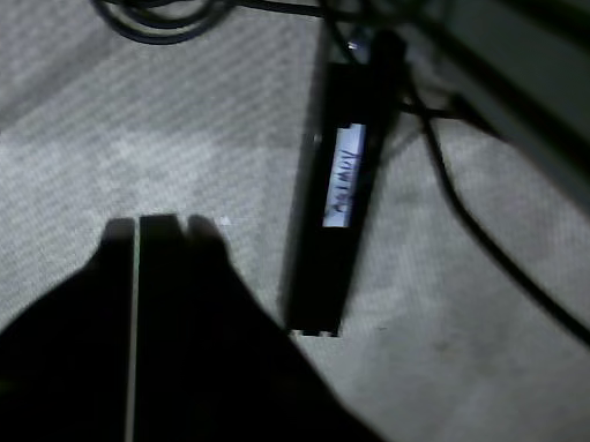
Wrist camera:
please estimate depth for the black power strip at (340, 187)
Answer in a sentence.
Answer: The depth of the black power strip at (340, 187) is 914 millimeters.
depth of the spot at (6, 166)
Answer in a sentence.
Answer: The camera sees the spot at (6, 166) at a depth of 933 millimeters.
Out of the spot at (111, 88) and the spot at (434, 344), which one is the farther away? Answer in a sentence.
Answer: Of the spot at (111, 88) and the spot at (434, 344), the camera is farther from the spot at (434, 344).
Looking at this photo, what's the depth of the spot at (295, 127)? Answer in a sentence.
Answer: The spot at (295, 127) has a depth from the camera of 963 millimeters.
How much is the distance from the spot at (295, 127) to the black power strip at (340, 187)? Answer in a sentence.
Answer: The segment joining the spot at (295, 127) and the black power strip at (340, 187) has a length of 120 millimeters.
does the spot at (394, 376) sit further than 800 millimeters away from the lens
Answer: yep
how far is it the spot at (484, 302) to the spot at (111, 88)
Answer in a sentence.
Answer: From the spot at (484, 302) to the spot at (111, 88) it is 655 millimeters.
